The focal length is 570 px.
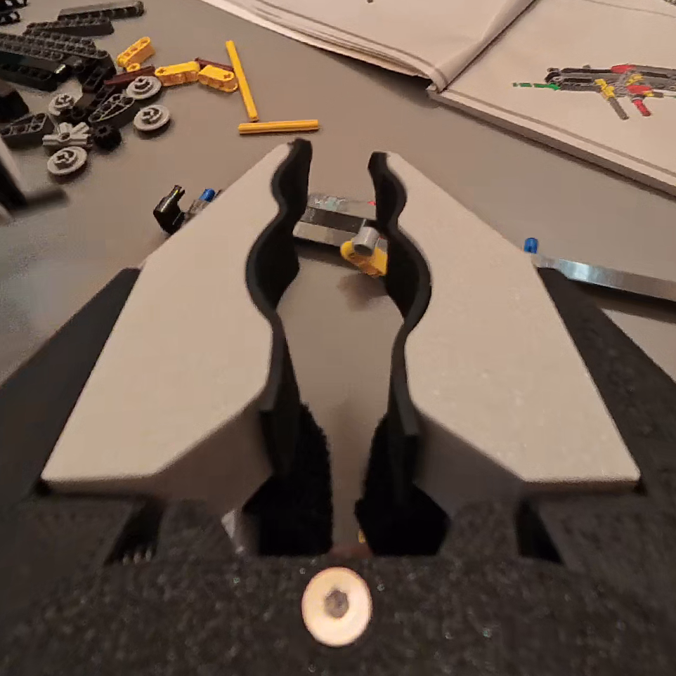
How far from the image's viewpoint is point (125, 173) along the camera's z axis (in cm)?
26.0

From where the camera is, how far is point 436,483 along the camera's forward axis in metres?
0.08

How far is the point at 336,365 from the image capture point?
0.661 ft

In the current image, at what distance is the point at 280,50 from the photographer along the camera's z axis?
11.46 inches

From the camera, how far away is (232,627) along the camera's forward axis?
0.06 meters
